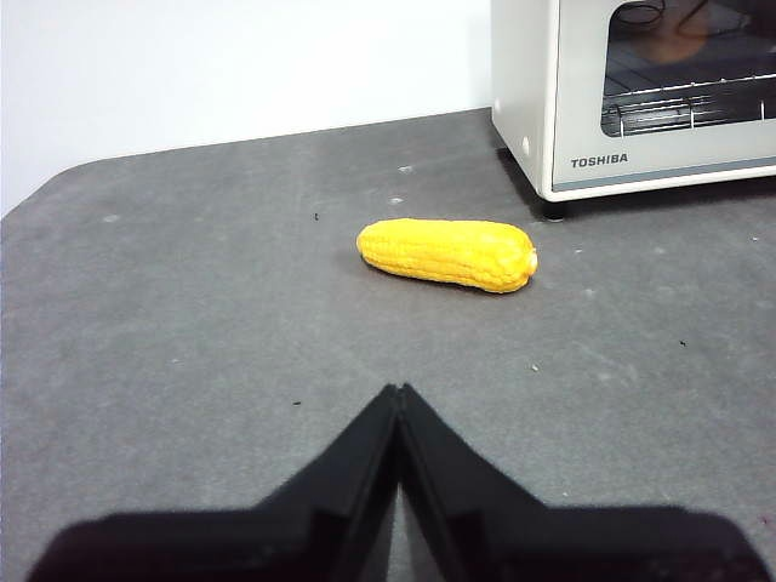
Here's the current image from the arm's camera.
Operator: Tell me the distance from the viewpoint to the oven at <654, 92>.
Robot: Roughly 14.9 inches
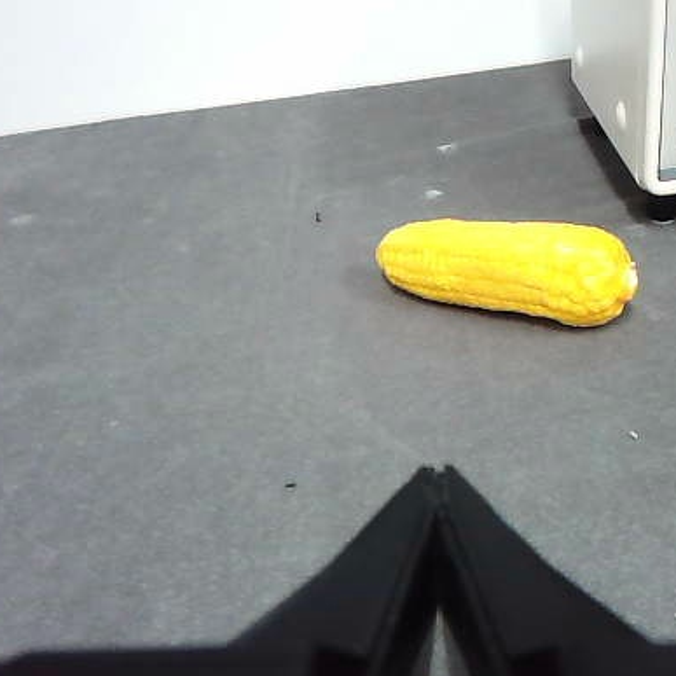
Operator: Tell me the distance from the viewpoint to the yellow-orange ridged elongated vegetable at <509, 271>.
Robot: Roughly 14.4 inches
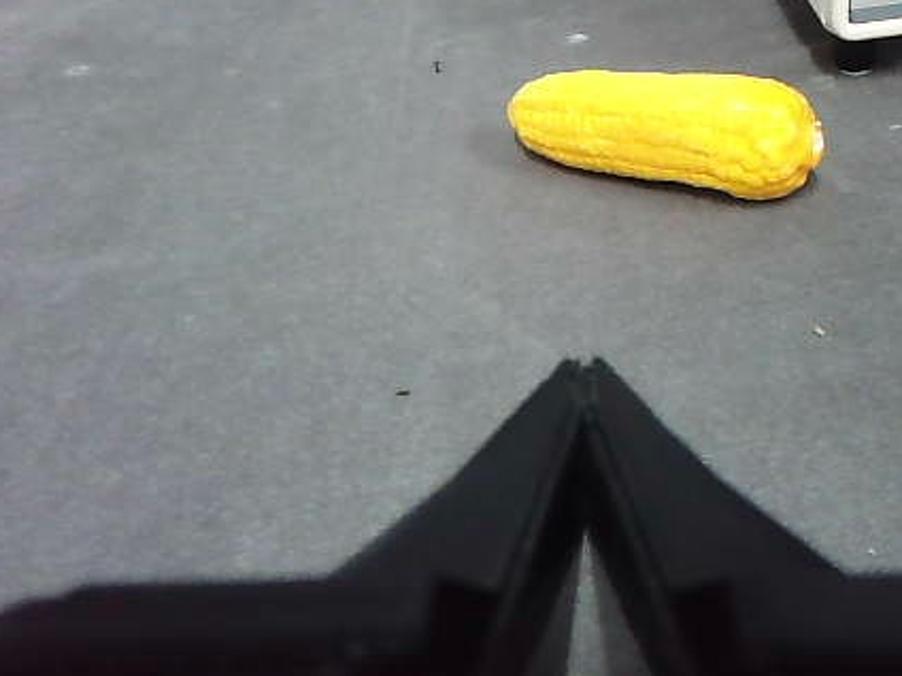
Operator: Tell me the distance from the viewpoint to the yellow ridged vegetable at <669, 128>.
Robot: Roughly 14.5 inches
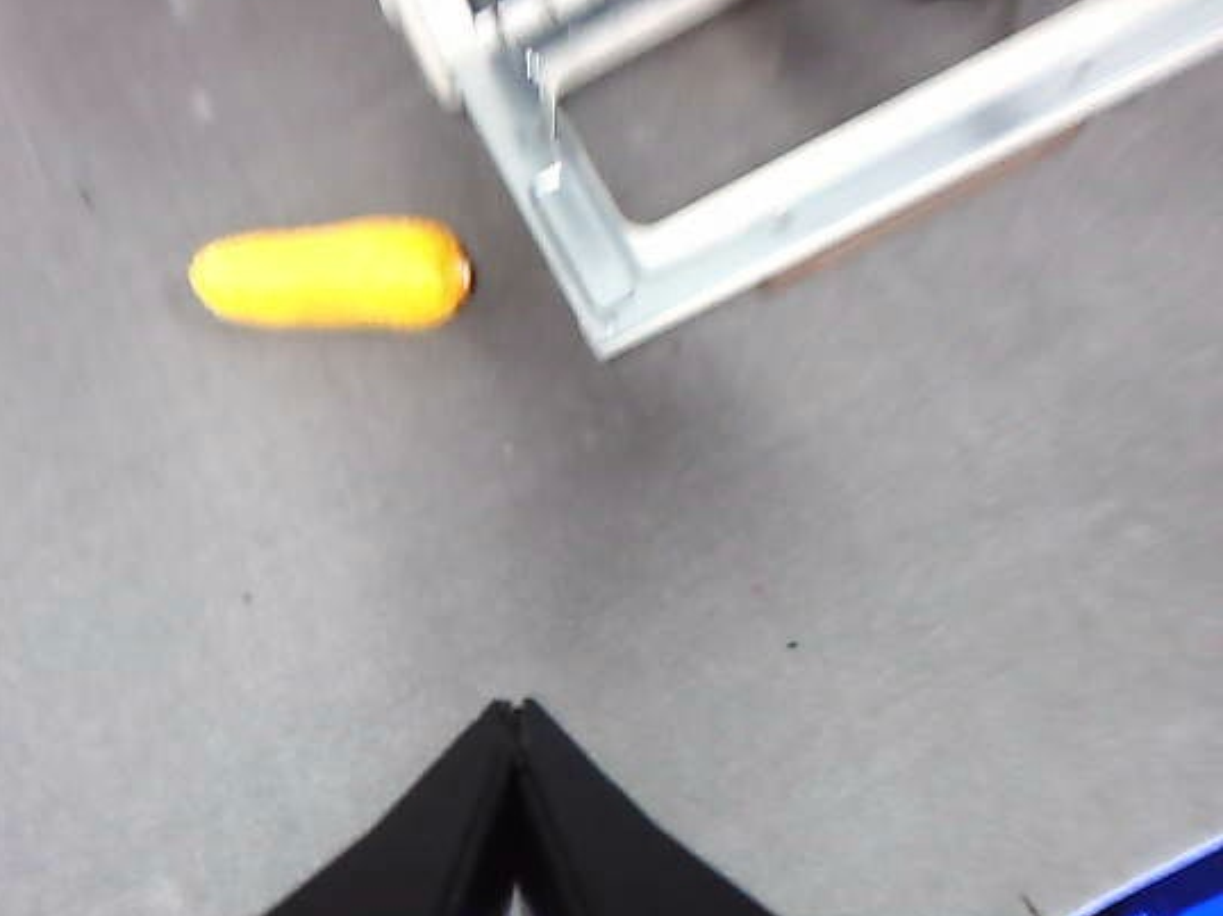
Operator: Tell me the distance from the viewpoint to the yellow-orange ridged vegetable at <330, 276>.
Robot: Roughly 17.9 inches
